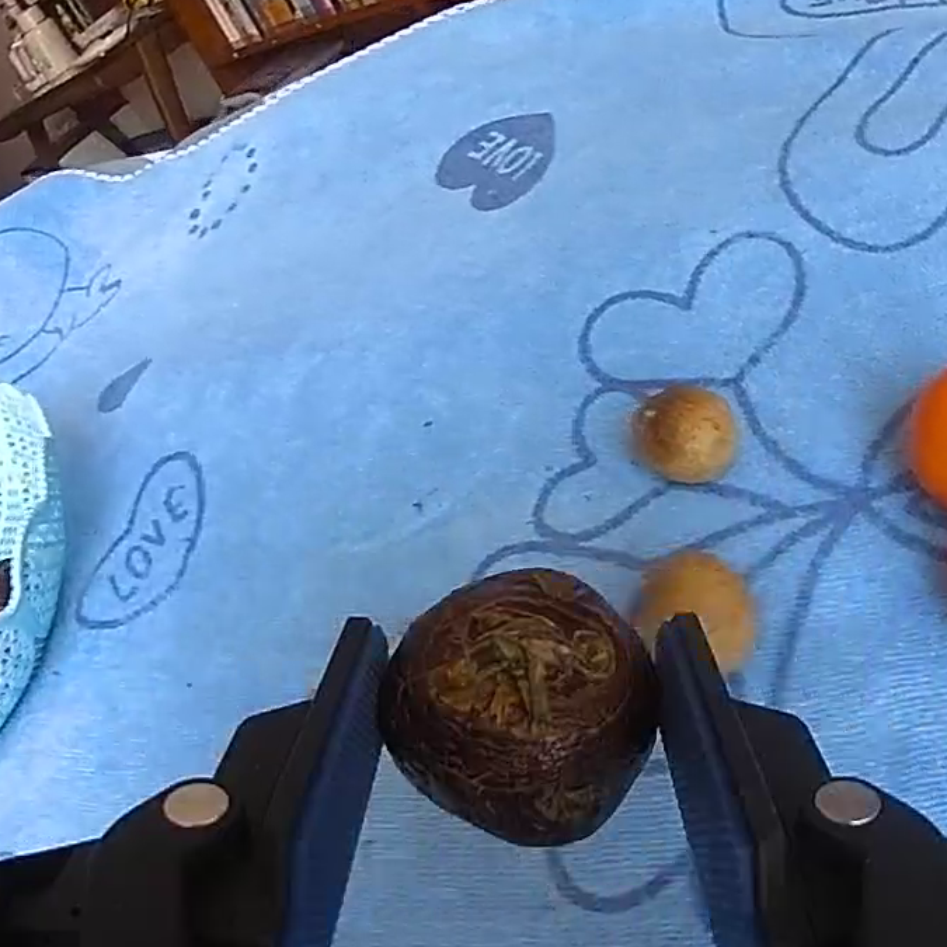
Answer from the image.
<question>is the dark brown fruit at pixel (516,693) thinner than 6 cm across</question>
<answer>Yes.</answer>
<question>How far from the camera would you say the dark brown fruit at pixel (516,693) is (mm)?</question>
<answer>Approximately 104 mm.</answer>
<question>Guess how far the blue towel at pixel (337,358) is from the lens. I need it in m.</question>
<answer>Approximately 0.334 m.</answer>
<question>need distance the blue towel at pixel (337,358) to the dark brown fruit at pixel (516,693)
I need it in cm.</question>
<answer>Approximately 24.8 cm.</answer>
